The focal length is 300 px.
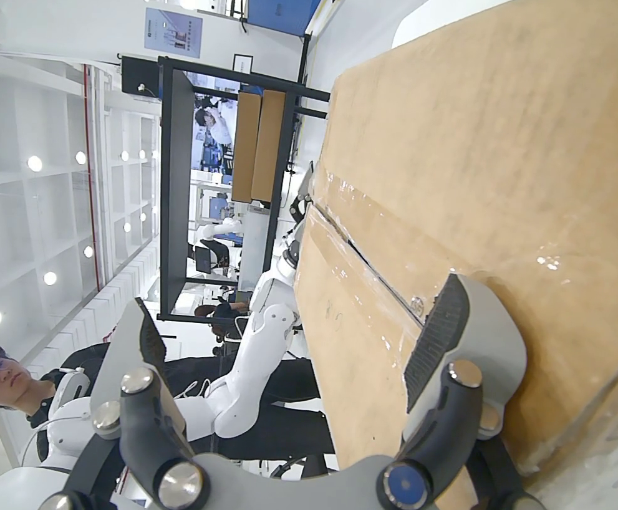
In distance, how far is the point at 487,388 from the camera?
77 mm

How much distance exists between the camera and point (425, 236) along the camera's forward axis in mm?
133

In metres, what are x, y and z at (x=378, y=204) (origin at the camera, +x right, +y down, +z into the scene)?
(0.040, -0.027, 0.179)

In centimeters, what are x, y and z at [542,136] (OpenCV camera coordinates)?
(6.5, -3.3, 8.3)

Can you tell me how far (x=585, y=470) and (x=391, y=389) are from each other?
0.282 feet

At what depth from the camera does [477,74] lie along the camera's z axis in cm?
11.0

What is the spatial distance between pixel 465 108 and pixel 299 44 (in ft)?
14.157

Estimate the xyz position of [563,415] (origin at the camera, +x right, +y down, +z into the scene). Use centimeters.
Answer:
(6.1, 3.9, 6.8)

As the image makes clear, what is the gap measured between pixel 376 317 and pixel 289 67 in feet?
13.780

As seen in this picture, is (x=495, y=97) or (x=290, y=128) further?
(x=290, y=128)

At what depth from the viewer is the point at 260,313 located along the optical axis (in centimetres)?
52.2

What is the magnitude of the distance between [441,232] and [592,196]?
0.056 metres

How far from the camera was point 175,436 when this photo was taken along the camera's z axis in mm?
69

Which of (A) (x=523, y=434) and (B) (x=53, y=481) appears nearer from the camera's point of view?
(A) (x=523, y=434)

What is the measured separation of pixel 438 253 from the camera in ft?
0.407

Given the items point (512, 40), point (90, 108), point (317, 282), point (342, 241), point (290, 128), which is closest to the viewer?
point (512, 40)

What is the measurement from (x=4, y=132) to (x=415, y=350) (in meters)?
4.876

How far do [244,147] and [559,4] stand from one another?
890mm

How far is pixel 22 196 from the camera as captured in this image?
11.621ft

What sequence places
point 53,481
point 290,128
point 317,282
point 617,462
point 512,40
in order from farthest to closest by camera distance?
1. point 290,128
2. point 53,481
3. point 317,282
4. point 512,40
5. point 617,462

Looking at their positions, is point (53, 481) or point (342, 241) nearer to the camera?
point (342, 241)

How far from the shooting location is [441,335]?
88mm

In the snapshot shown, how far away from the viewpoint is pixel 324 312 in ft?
0.863
